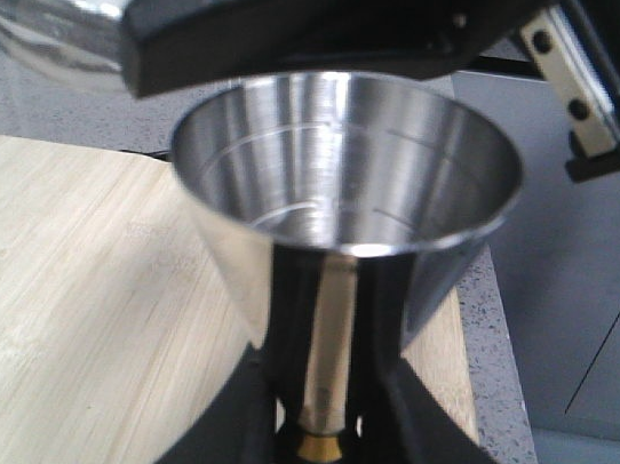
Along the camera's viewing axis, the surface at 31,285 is 24.1cm out.
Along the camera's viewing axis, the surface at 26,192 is 29.4cm out.
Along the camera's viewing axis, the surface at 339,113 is 11.3cm out.
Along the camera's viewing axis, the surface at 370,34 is 11.1cm out.
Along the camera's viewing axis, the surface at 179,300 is 24.0cm out.
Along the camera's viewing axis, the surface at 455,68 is 12.2cm out.
